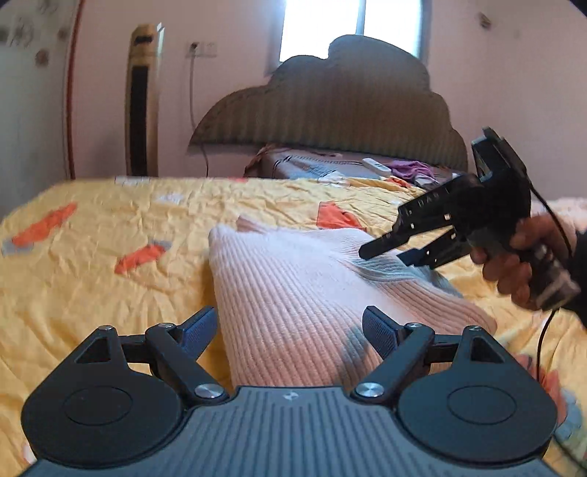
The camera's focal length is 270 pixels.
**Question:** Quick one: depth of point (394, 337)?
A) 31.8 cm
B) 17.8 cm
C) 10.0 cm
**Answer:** C) 10.0 cm

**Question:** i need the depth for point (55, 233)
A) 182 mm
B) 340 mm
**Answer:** B) 340 mm

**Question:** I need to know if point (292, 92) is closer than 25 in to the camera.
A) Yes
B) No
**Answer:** B) No

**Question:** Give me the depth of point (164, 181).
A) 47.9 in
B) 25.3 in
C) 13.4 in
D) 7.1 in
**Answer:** B) 25.3 in

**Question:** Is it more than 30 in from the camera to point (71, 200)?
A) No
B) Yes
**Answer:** A) No

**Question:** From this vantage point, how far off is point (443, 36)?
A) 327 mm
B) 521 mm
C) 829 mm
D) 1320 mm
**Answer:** D) 1320 mm

